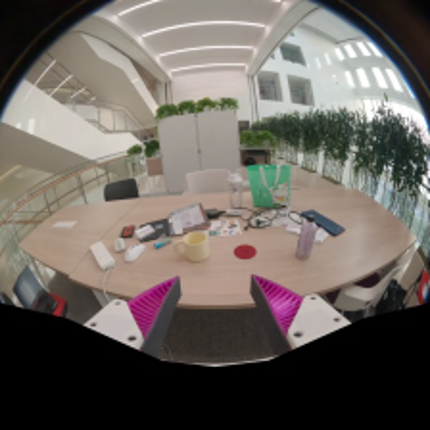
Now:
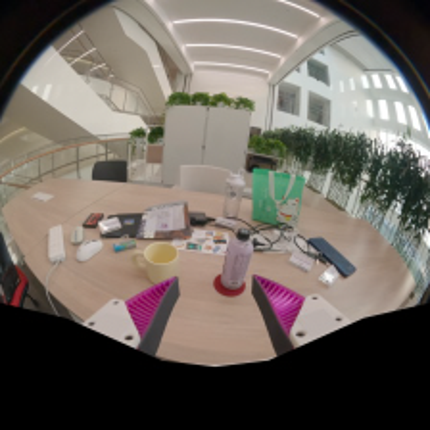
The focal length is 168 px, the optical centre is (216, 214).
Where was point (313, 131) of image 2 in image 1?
[298, 114]
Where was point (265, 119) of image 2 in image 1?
[251, 111]
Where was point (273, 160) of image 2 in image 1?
[265, 150]
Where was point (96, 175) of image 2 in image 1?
[109, 196]
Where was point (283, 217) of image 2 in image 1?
[277, 200]
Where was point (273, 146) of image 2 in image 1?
[263, 138]
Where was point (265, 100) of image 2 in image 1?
[247, 93]
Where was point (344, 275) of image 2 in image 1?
[333, 234]
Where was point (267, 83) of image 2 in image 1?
[246, 75]
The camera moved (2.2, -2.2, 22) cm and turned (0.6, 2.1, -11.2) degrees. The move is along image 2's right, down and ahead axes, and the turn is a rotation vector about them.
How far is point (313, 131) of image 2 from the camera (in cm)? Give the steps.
In image 1: (298, 114)
Lens distortion: too large to triangulate
Estimated depth ≈ 319.0 cm
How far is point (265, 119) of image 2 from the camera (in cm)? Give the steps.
In image 1: (251, 111)
Lens distortion: too large to triangulate
Estimated depth ≈ 658.0 cm
